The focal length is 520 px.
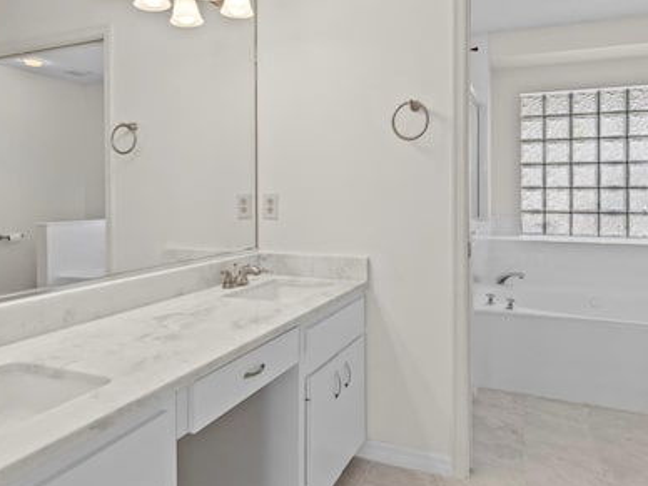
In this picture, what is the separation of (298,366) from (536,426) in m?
1.53

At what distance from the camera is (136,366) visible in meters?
1.15

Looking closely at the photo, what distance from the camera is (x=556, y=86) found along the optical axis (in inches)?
163

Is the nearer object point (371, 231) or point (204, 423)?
point (204, 423)

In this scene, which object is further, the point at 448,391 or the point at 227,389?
the point at 448,391

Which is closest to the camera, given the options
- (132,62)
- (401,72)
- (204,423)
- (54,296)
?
(204,423)

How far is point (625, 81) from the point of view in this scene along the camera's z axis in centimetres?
394

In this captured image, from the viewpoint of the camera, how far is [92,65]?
159cm

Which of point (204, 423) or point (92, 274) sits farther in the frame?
point (92, 274)

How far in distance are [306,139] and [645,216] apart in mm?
3152

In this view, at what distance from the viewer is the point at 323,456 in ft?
5.93

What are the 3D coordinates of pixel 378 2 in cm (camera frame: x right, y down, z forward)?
(22, -100, 208)

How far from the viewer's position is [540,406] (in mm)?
2805

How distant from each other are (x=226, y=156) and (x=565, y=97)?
10.3 ft

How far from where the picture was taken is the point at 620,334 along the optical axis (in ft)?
9.02

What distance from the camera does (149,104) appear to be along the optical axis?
184 centimetres

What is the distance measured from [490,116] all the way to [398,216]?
2532 millimetres

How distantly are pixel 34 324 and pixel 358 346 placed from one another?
46.7 inches

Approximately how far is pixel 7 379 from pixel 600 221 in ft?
13.9

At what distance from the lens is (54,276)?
150cm

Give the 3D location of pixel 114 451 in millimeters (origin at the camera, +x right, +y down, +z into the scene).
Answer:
(-376, 372, 962)

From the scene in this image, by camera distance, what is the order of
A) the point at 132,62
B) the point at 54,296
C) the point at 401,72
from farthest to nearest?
the point at 401,72 → the point at 132,62 → the point at 54,296

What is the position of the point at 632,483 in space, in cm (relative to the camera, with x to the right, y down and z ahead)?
(121, 94, 210)
